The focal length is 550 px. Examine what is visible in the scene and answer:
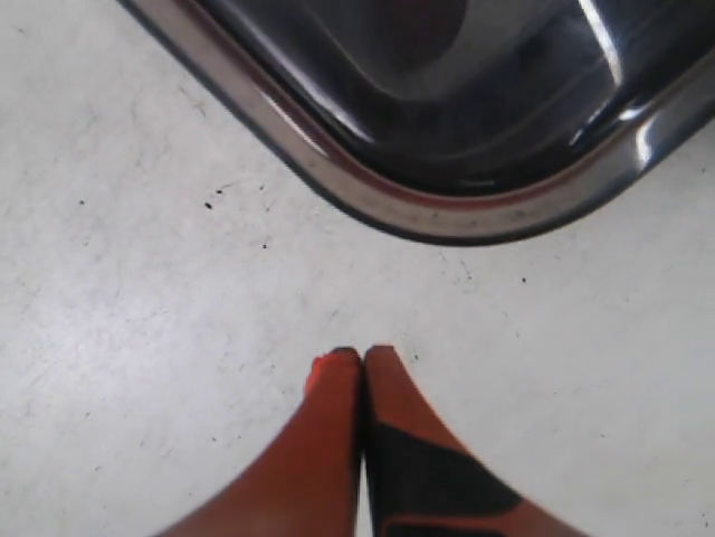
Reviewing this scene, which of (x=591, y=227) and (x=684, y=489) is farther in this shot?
(x=684, y=489)

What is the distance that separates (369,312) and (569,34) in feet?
0.345

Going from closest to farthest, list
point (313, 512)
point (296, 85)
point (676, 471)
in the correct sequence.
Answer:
point (313, 512) < point (296, 85) < point (676, 471)

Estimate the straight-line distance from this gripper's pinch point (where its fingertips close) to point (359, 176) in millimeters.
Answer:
46

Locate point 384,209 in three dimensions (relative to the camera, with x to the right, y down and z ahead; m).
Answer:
(0.006, -0.007, 0.110)

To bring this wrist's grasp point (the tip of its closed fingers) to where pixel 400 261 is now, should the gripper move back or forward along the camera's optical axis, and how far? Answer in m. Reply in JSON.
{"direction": "forward", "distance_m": 0.063}

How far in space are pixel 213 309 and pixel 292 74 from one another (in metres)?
0.083

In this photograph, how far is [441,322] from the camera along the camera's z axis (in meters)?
0.188

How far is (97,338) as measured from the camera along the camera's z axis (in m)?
0.195

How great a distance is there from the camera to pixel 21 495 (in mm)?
216

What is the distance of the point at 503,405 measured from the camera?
19.6 cm

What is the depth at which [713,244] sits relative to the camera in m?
0.176

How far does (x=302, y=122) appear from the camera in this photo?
4.19 inches

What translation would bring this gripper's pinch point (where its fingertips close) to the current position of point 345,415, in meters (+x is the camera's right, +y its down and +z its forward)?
(-0.003, -0.005, -0.032)

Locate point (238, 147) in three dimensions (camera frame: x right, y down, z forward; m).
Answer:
(-0.037, -0.030, 0.174)

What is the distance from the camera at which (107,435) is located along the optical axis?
0.206 meters

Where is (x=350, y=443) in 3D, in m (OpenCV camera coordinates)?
(-0.001, 0.029, 0.080)

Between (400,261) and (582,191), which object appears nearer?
(582,191)

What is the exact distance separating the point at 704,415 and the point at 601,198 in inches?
5.18

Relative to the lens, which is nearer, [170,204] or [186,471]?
[170,204]

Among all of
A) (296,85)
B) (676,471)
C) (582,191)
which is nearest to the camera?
(582,191)

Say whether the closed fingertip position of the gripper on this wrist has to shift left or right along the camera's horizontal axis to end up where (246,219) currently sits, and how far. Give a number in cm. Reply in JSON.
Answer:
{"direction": "left", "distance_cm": 3.8}

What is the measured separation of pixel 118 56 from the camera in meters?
0.168

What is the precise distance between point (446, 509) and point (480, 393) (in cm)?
13.8

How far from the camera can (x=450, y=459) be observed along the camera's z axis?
75 millimetres

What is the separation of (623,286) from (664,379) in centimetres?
3.8

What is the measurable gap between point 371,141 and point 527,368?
0.095 metres
